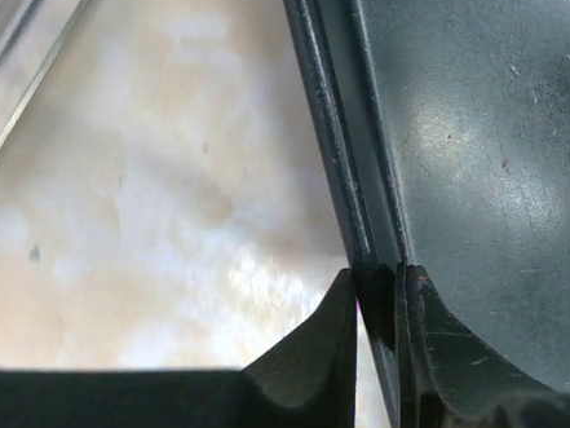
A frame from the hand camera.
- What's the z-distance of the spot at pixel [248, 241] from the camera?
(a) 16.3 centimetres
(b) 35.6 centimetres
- a
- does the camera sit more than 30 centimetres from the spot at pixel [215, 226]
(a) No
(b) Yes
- a
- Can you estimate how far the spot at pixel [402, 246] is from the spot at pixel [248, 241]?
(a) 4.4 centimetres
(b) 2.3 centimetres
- a
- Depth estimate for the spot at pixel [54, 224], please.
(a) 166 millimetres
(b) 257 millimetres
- a
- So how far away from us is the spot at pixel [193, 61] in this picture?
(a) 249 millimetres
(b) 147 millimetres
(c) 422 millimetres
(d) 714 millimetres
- b
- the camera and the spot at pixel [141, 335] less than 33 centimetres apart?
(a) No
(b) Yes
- b
